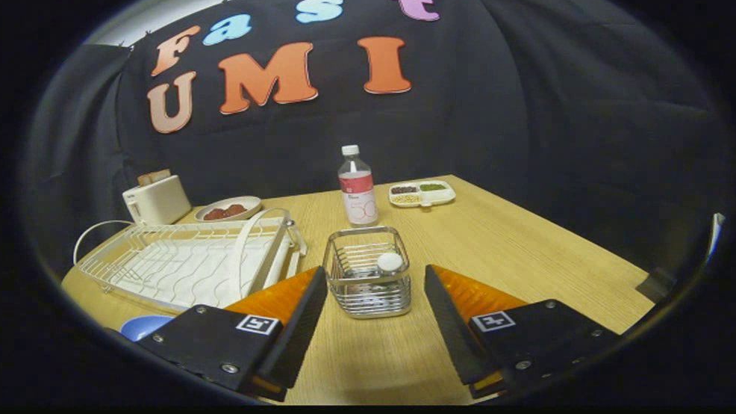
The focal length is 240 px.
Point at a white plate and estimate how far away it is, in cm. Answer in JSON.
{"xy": [428, 198], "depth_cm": 54.9}
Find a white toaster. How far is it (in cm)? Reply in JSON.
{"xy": [166, 200], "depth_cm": 52.5}
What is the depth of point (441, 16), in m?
0.66
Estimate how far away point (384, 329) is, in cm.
21.4
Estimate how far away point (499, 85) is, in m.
0.73
